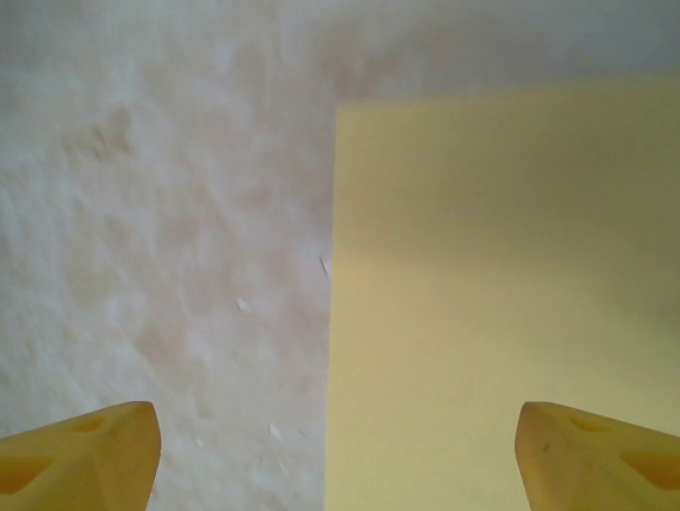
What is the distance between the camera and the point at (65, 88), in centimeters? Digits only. 27.8
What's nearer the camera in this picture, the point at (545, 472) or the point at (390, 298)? point at (545, 472)
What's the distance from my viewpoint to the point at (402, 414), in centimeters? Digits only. 16.1
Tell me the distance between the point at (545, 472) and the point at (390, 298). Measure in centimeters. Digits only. 8.2
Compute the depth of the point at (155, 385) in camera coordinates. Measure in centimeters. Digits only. 24.8
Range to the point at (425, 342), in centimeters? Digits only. 15.3
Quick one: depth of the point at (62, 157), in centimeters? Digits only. 28.7
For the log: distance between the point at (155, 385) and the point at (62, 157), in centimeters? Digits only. 15.6
